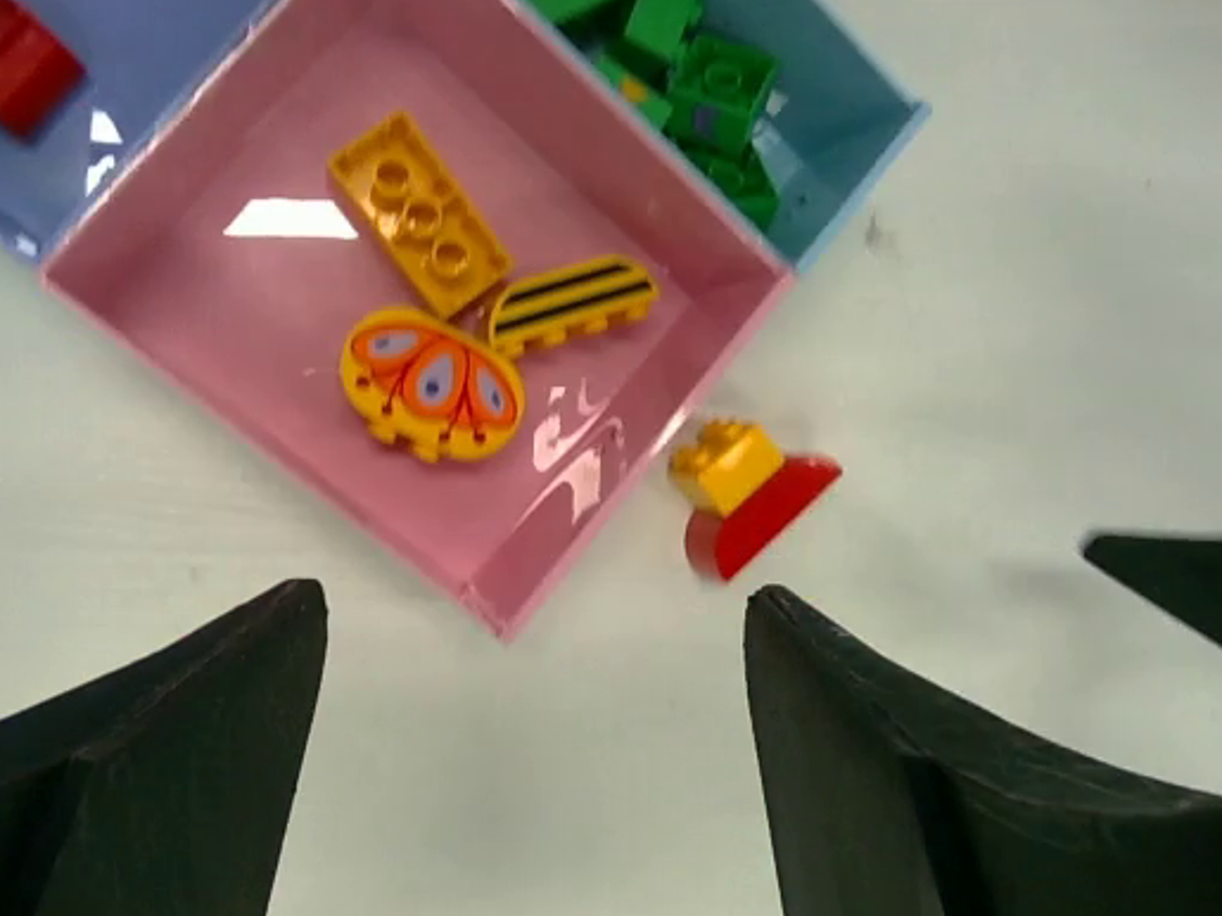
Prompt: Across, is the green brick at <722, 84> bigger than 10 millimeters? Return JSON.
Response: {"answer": true}

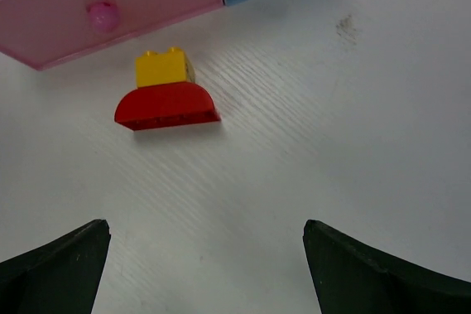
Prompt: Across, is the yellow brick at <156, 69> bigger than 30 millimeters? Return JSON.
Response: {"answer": false}

